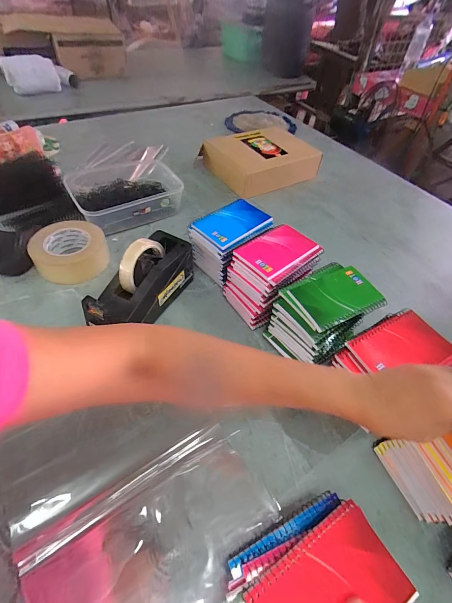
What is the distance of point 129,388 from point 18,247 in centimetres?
50.9

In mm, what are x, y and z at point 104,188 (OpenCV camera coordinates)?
(-283, -266, 730)

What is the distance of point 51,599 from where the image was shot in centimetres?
32.8

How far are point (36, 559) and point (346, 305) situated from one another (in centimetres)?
48.1

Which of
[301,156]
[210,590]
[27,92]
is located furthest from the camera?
[27,92]

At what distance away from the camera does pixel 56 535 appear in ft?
1.177

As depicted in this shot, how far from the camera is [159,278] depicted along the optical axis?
1.691 feet

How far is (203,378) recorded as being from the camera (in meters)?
0.287

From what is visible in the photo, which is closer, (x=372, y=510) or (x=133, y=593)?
(x=133, y=593)

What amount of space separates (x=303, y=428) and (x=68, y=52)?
7.700 feet

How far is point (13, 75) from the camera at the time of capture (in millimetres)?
1587

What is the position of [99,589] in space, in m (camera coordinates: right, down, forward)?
(-0.132, 0.302, 0.334)

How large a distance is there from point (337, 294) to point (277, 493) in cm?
28.5

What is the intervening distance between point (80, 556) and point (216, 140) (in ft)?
3.022

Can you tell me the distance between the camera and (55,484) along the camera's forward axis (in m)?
0.389

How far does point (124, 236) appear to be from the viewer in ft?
2.336

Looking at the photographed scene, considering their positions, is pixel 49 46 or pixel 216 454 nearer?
pixel 216 454

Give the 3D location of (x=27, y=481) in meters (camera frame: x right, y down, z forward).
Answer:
(-0.243, 0.220, 0.391)

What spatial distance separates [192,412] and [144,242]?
26.8 cm

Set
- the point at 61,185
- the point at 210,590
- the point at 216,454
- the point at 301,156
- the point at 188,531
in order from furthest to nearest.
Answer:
1. the point at 301,156
2. the point at 61,185
3. the point at 216,454
4. the point at 188,531
5. the point at 210,590

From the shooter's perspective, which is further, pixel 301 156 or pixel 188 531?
pixel 301 156

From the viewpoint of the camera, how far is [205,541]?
0.356 m

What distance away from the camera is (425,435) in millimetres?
257
